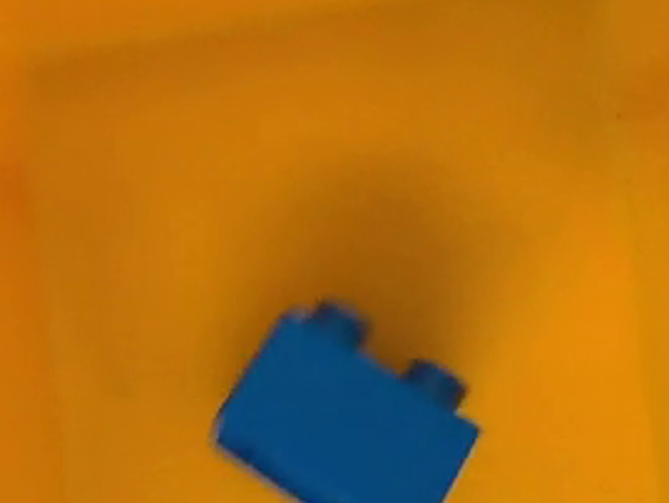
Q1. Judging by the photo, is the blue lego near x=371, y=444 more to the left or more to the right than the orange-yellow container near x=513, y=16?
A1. left

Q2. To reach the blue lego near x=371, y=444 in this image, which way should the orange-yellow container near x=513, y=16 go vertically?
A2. down

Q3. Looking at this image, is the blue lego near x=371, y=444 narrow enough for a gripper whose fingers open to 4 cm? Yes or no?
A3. yes

